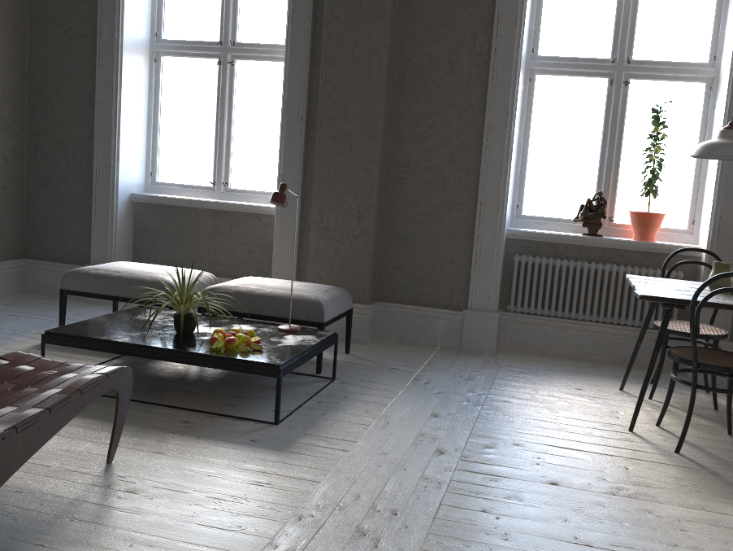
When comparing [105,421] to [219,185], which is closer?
[105,421]

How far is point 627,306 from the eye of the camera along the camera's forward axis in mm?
5062

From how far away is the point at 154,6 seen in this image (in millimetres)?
5995

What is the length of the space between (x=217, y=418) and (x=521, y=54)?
10.3ft

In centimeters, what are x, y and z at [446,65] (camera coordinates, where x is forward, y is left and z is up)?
(502, -56, 148)

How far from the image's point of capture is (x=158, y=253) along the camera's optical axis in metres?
6.07

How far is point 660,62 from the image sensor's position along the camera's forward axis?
498 cm

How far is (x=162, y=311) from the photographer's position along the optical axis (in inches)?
175

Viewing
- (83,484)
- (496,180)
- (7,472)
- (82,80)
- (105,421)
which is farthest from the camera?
(82,80)

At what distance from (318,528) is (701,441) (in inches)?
85.8

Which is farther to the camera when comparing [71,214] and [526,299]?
[71,214]

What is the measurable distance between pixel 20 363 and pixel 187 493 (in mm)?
873

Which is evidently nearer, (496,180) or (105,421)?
(105,421)

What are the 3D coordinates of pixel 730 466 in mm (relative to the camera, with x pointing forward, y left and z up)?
(3286, -1705, -895)

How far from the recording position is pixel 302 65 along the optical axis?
5285 millimetres

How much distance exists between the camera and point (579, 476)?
3076 millimetres

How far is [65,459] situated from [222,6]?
4110mm

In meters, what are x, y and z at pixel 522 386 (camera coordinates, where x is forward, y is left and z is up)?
(4.40, -0.96, -0.68)

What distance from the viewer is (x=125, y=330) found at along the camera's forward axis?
3.91 m

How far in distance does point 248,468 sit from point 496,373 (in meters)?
2.19

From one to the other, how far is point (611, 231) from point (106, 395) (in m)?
3.55

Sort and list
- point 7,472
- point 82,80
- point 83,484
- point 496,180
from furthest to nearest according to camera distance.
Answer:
point 82,80, point 496,180, point 83,484, point 7,472

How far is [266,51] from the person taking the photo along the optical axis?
18.9ft
